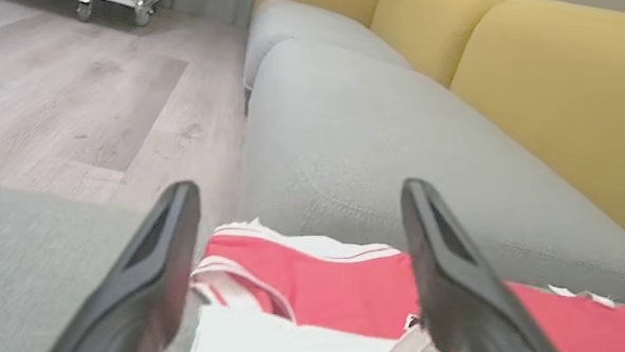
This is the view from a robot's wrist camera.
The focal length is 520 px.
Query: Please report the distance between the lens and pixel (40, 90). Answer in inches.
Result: 58.8 inches
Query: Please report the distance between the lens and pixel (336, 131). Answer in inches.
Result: 30.8 inches
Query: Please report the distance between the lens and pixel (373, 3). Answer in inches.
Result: 107.6 inches
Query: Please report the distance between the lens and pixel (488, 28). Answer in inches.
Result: 60.7 inches
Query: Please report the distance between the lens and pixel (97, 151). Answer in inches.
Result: 49.7 inches
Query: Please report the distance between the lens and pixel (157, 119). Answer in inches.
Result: 61.9 inches
